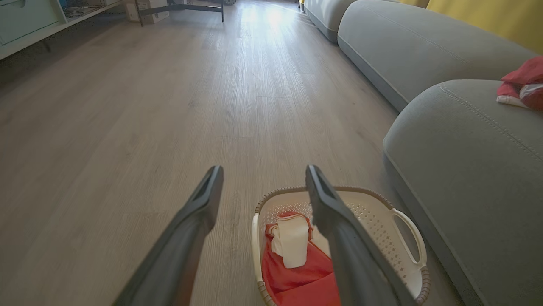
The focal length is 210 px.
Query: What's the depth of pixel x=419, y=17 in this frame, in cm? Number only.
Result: 96.5
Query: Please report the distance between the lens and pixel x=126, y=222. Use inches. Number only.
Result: 20.6
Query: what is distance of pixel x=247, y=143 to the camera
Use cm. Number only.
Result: 77.3
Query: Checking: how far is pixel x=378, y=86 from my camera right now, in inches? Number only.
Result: 43.2
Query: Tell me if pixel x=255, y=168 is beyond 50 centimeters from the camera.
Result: Yes.
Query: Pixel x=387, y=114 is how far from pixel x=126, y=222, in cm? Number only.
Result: 110.2
